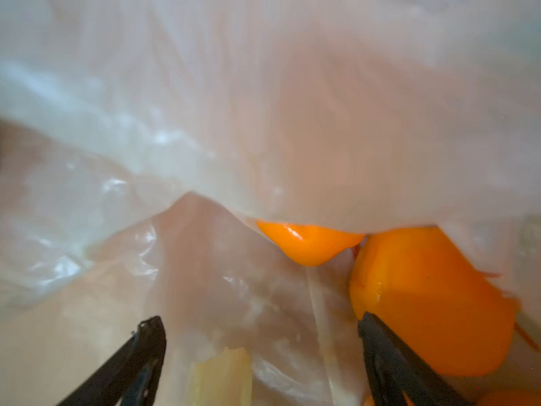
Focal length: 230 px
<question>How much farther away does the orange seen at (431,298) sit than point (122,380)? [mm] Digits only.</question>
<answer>49</answer>
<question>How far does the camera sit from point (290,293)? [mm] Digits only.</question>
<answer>164</answer>
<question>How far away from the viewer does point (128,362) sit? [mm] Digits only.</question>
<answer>70</answer>
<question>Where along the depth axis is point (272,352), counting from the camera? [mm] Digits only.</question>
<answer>157</answer>
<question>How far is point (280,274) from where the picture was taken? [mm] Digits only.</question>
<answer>167</answer>
